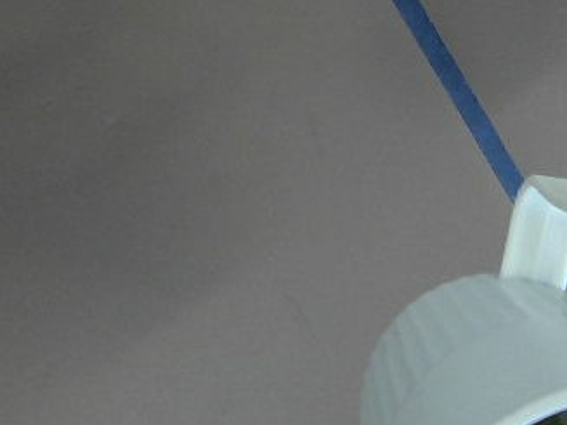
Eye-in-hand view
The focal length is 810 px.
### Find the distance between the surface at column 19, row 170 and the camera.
36.2 cm

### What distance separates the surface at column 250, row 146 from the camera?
35.9 cm

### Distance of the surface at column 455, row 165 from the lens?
36.0 cm

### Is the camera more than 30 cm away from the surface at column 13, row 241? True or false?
true

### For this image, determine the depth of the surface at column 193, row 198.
36.5 cm

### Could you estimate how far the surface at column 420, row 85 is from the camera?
35.1 cm

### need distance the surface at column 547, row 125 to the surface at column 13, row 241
24.4 cm

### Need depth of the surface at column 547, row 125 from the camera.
35.6 cm

